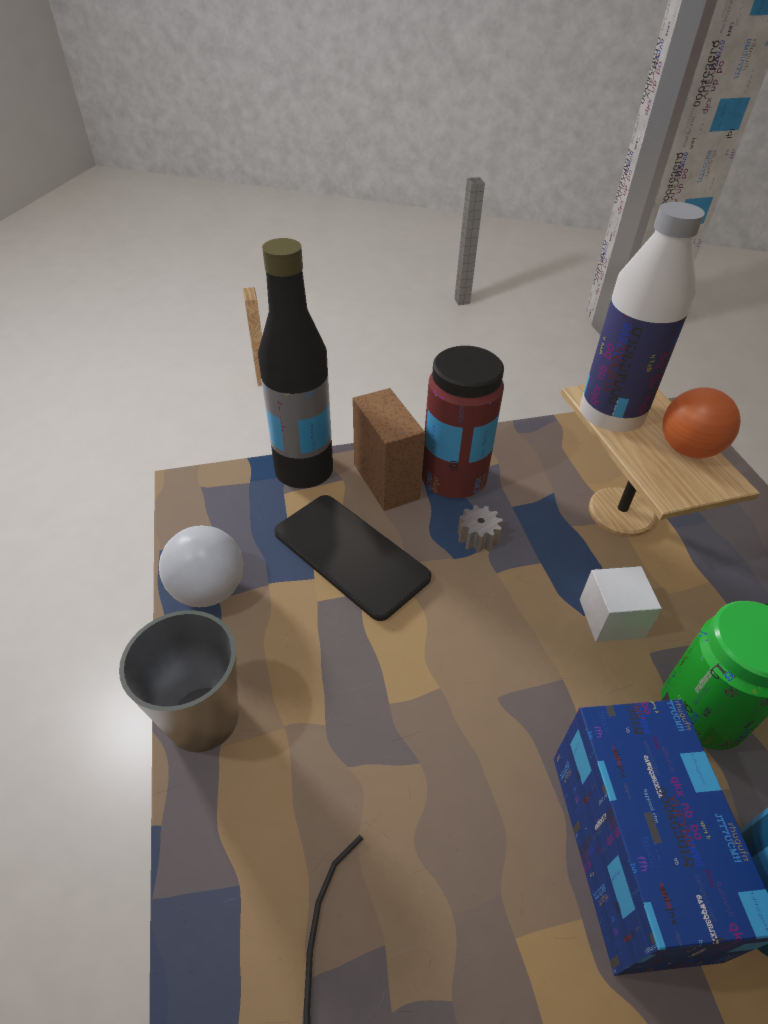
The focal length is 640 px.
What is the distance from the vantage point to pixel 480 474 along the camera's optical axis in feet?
2.011

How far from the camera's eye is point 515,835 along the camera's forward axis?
1.381ft

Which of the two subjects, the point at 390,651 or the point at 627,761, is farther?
the point at 390,651

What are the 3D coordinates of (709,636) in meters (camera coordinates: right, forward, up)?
(0.212, 0.418, -0.081)

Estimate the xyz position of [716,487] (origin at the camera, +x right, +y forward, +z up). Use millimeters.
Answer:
(264, 509, 19)

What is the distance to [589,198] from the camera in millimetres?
3144

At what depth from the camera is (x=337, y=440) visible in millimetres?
2082

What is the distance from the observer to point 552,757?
457 millimetres

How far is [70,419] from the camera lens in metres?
2.132

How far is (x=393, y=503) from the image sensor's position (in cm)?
61.8

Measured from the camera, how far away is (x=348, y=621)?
533 mm

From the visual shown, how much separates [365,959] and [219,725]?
0.165 metres

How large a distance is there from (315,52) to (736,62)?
1.903 meters

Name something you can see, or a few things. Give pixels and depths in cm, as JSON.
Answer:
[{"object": "cup", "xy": [182, 675], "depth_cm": 46.9}, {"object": "phone", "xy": [353, 557], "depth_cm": 57.0}]

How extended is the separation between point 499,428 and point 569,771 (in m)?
0.389

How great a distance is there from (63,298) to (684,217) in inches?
110.41

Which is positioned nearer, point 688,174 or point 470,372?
point 470,372
